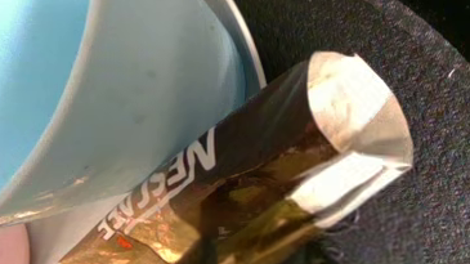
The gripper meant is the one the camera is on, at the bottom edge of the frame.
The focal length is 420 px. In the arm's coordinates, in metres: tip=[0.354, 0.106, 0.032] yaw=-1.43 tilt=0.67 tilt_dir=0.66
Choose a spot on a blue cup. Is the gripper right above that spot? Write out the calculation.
Blue cup: at (16, 44)
Spot straight below the gripper: (260, 256)
Offset right in the image ≈ -0.053 m
Offset up in the image ≈ 0.049 m
Image right, in the arm's axes = (cos(yaw), sin(yaw)) = (cos(-1.43), sin(-1.43)) = (0.140, -0.990)
Image up, in the arm's axes = (-sin(yaw), cos(yaw)) = (0.990, 0.140)
Move = offset right × image right + offset up × image up = -0.053 × (0.140, -0.990) + 0.049 × (0.990, 0.140) = (0.041, 0.059) m
Goal = tip + move = (0.354, 0.106) + (0.041, 0.059) = (0.395, 0.165) m
Length of the move = √(0.041² + 0.059²) = 0.072 m
Lined up (within 0.02 m)? 0.072 ≥ 0.02, so no
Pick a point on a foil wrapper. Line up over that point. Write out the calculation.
Foil wrapper: at (232, 197)
Spot straight below the gripper: (260, 256)
Offset right in the image ≈ -0.003 m
Offset up in the image ≈ 0.014 m
Image right, in the arm's axes = (cos(yaw), sin(yaw)) = (cos(-1.43), sin(-1.43)) = (0.140, -0.990)
Image up, in the arm's axes = (-sin(yaw), cos(yaw)) = (0.990, 0.140)
Move = offset right × image right + offset up × image up = -0.003 × (0.140, -0.990) + 0.014 × (0.990, 0.140) = (0.013, 0.005) m
Goal = tip + move = (0.354, 0.106) + (0.013, 0.005) = (0.367, 0.111) m
Length of the move = √(0.013² + 0.005²) = 0.014 m
Lined up already (within 0.02 m)? 0.014 < 0.02, so yes
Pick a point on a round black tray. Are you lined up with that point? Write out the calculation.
Round black tray: at (465, 237)
Spot straight below the gripper: (260, 256)
Offset right in the image ≈ 0.048 m
Offset up in the image ≈ 0.001 m
Image right, in the arm's axes = (cos(yaw), sin(yaw)) = (cos(-1.43), sin(-1.43)) = (0.140, -0.990)
Image up, in the arm's axes = (-sin(yaw), cos(yaw)) = (0.990, 0.140)
Move = offset right × image right + offset up × image up = 0.048 × (0.140, -0.990) + 0.001 × (0.990, 0.140) = (0.008, -0.047) m
Goal = tip + move = (0.354, 0.106) + (0.008, -0.047) = (0.362, 0.059) m
Length of the move = √(0.008² + (-0.047)²) = 0.048 m
Lined up (within 0.02 m)? 0.048 ≥ 0.02, so no
